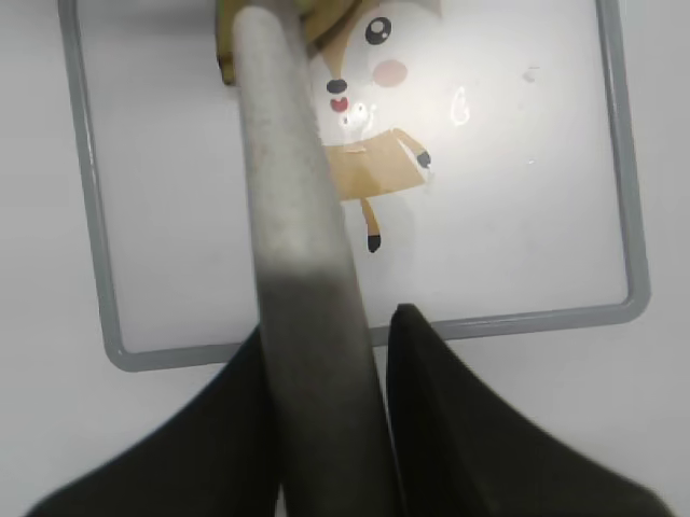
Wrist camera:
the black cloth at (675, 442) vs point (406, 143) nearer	no black cloth visible
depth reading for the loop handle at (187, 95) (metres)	loop handle not found
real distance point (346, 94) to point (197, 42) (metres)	0.067
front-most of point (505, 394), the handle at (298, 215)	handle at (298, 215)
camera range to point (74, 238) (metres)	0.240
